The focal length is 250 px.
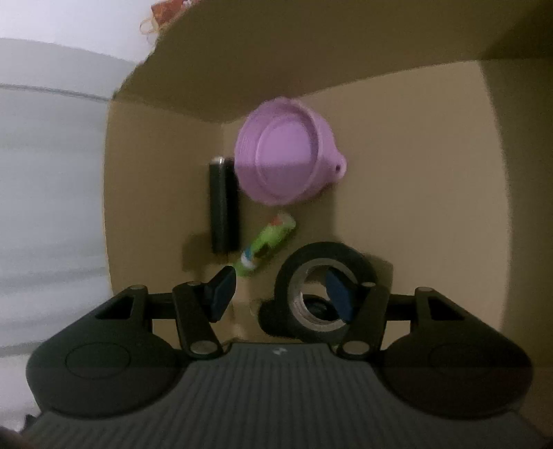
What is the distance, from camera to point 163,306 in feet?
0.272

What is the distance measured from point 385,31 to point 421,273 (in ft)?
0.500

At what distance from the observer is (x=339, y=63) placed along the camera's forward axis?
0.146 meters

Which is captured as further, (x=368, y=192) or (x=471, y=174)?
(x=368, y=192)

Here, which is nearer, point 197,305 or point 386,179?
point 197,305

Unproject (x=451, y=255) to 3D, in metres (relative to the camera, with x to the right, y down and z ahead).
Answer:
(0.112, 0.028, 0.138)

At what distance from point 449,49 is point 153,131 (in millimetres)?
213

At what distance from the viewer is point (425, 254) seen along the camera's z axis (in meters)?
0.148

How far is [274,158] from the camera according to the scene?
7.76 inches

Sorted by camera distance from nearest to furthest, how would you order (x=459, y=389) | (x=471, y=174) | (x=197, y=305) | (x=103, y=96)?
(x=459, y=389) < (x=197, y=305) < (x=471, y=174) < (x=103, y=96)

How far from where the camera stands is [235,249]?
0.716 ft

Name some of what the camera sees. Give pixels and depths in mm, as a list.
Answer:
- green tube [266,244]: 186 mm
- pink collapsible funnel [287,159]: 191 mm
- black tape roll [290,276]: 162 mm
- box floor [415,207]: 152 mm
- black cylinder [223,207]: 206 mm

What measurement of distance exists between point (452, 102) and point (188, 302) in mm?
184

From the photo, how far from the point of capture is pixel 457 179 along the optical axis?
13.4cm

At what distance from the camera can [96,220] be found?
2.975 feet

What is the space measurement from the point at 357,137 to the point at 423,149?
0.157 feet

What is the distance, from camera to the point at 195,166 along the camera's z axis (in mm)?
199

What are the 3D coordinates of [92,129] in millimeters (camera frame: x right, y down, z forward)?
(-797, -356, 855)
